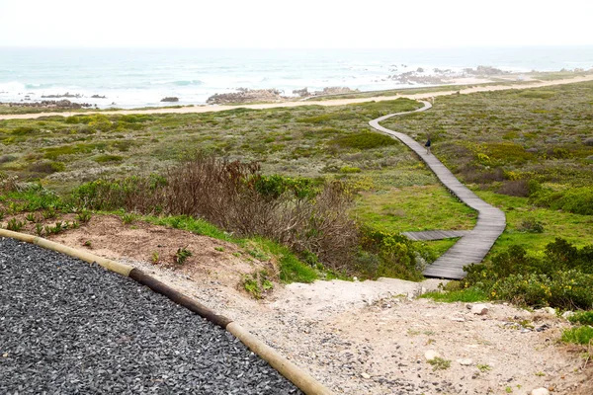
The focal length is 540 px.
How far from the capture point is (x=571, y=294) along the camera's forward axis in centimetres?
961

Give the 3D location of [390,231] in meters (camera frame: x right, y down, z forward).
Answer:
(3.39, 1.23, 19.48)

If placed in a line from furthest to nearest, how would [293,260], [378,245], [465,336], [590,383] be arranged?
[378,245] → [293,260] → [465,336] → [590,383]

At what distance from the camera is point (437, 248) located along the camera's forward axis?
18.2 metres

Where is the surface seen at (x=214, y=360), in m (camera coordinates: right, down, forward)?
(-0.97, 1.95, 6.47)

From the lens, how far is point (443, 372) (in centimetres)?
693

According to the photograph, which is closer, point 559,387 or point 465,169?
point 559,387

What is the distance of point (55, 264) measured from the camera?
30.4 feet

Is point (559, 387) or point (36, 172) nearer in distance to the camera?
point (559, 387)

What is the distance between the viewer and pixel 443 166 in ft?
110

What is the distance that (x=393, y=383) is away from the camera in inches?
262

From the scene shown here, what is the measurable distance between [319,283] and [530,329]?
15.6 ft

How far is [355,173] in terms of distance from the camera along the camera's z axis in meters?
33.2

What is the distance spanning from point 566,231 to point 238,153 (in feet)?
84.4

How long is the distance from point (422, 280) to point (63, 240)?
357 inches

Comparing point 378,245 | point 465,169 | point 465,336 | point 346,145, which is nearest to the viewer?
point 465,336

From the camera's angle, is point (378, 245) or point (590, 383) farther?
point (378, 245)

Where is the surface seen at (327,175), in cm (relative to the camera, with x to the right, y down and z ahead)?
(186, -133, 3231)

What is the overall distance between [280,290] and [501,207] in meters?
15.8

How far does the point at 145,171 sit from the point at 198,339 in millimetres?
26537

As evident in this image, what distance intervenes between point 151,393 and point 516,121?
54464mm

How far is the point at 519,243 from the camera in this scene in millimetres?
18109

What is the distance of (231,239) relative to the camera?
41.6 feet
